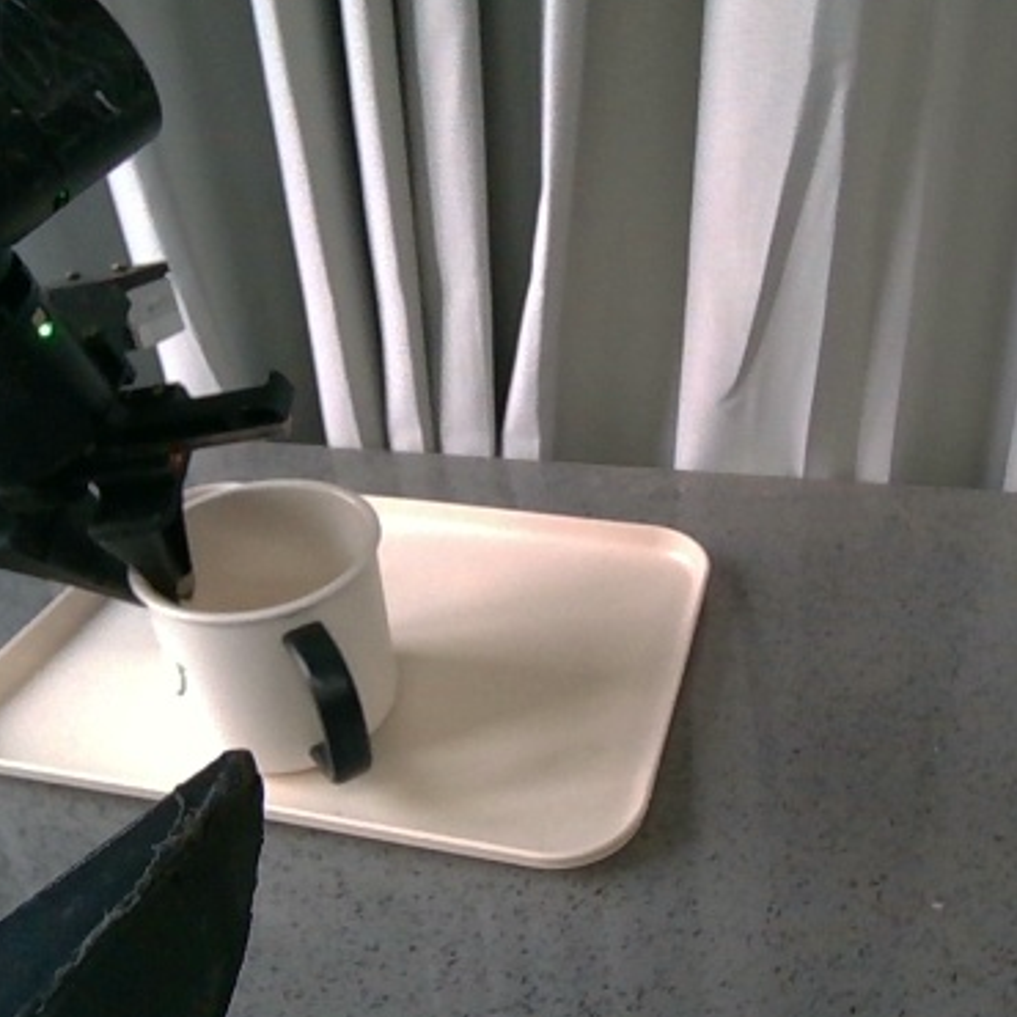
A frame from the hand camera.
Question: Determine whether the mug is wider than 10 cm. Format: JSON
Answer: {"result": false}

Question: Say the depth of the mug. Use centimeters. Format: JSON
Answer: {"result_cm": 39.0}

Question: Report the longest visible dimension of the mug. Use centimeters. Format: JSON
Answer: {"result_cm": 11.5}

